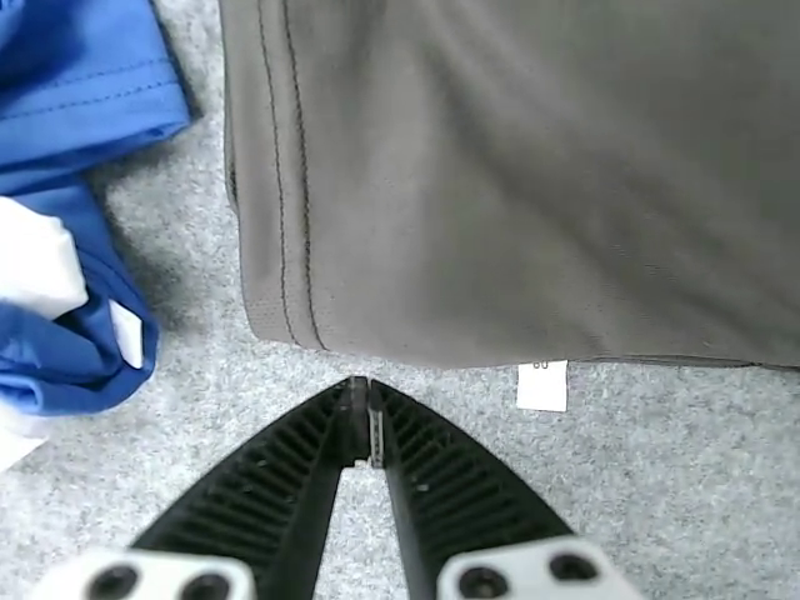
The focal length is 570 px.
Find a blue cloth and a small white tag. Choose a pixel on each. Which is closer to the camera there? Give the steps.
Blue cloth: pixel (86, 86), depth ~ 14.4 cm
Small white tag: pixel (543, 385), depth ~ 18.2 cm
Comparison: 14.4 < 18.2
Closer to the camera: blue cloth
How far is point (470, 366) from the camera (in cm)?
17.2
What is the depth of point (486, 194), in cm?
16.1
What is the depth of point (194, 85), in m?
0.15
